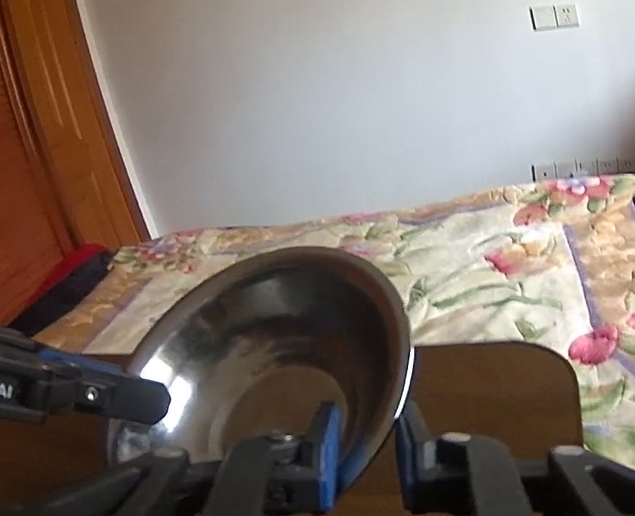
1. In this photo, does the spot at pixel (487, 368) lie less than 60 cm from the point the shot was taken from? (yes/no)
yes
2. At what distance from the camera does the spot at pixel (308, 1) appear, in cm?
Its depth is about 184.1 cm.
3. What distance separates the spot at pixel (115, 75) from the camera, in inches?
Estimated at 87.5 in.
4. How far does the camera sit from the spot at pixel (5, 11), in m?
It's roughly 1.135 m from the lens.
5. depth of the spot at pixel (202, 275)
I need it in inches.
The camera is 50.2 in from the spot at pixel (202, 275).
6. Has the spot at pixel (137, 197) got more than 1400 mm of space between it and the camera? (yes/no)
yes
